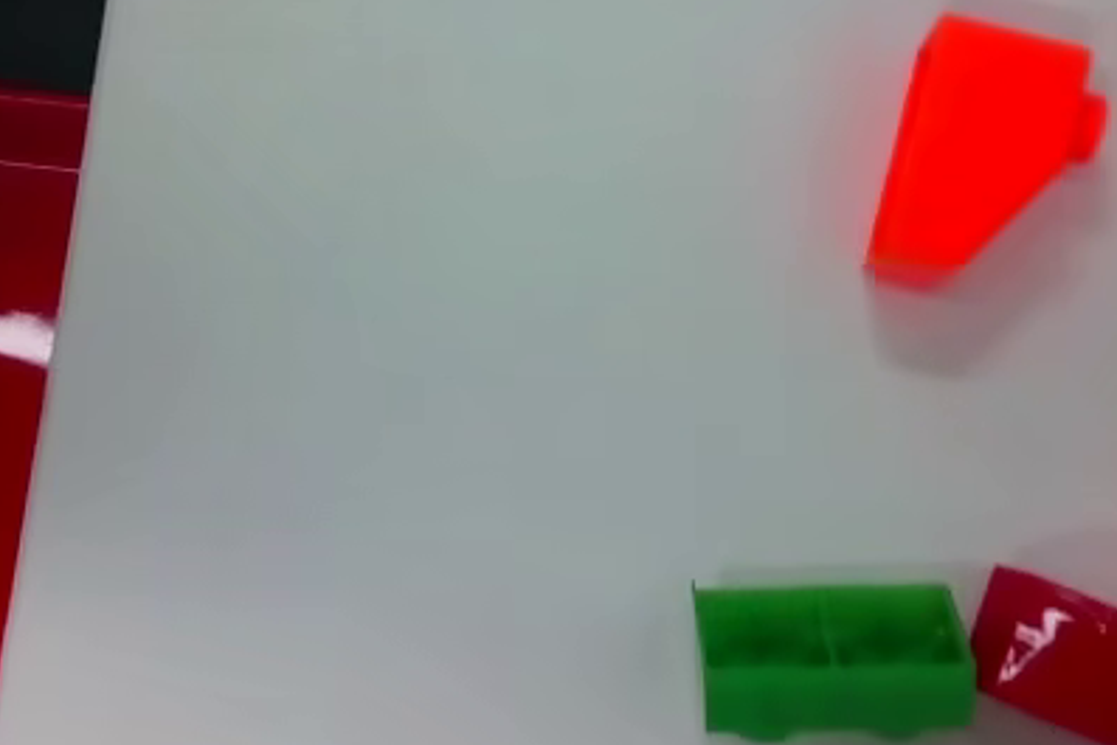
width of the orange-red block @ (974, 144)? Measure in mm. 20
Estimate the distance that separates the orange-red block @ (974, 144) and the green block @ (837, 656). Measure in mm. 63
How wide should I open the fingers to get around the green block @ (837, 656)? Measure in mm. 17
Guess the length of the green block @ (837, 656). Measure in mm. 31
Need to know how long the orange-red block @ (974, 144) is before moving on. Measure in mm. 30
